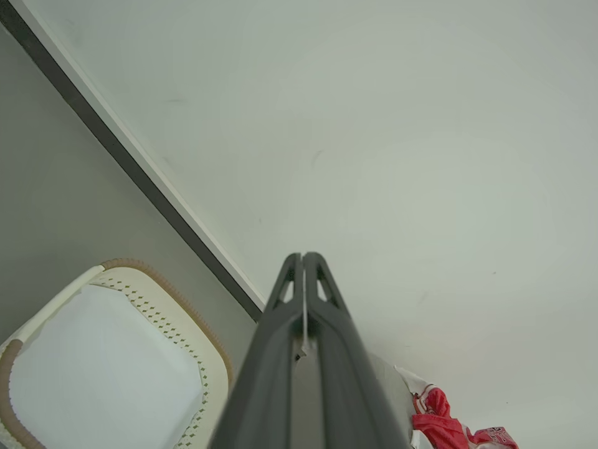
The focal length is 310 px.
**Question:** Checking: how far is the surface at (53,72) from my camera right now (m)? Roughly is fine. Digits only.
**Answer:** 0.55

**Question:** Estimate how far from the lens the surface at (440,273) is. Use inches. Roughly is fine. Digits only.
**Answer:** 27

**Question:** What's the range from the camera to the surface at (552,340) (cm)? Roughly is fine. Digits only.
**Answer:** 74

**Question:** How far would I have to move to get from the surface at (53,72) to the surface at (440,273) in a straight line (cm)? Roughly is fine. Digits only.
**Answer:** 87

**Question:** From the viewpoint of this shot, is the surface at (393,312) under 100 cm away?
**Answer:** Yes.

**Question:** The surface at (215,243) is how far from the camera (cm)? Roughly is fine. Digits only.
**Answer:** 71

